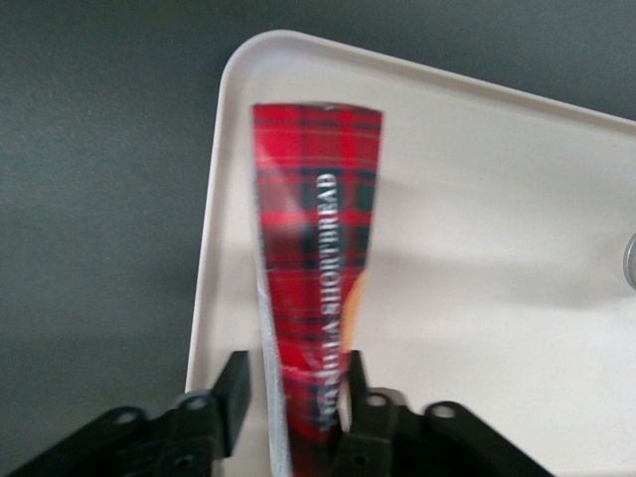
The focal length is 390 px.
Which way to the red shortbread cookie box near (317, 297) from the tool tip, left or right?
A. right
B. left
A

